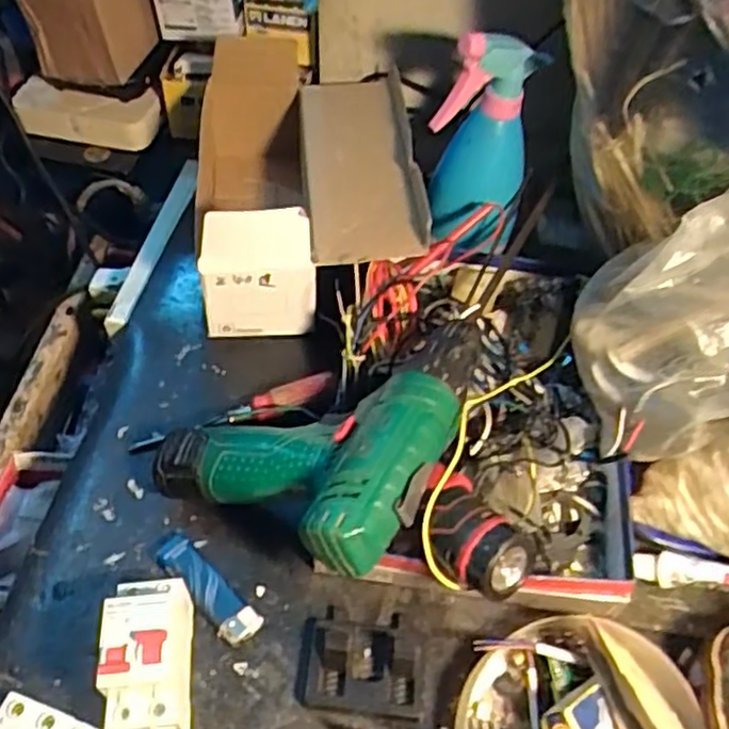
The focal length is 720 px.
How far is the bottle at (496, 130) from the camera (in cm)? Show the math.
Endpoints: (504, 33), (455, 252)
Real size ≈ 17.0 cm
Size in the image = sqrt((504 - 455)^2 + (252 - 33)^2) = 224 px
Depth = focal length * real size / size in the image = 720 * 17.0 / 224 = 54.6 cm
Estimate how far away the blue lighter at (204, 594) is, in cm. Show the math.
Endpoints: (160, 542), (251, 638)
Real size ≈ 8.1 cm
Size in the image = sqrt((251 - 160)^2 + (638 - 542)^2) = 132 px
Depth = focal length * real size / size in the image = 720 * 8.1 / 132 = 44.2 cm
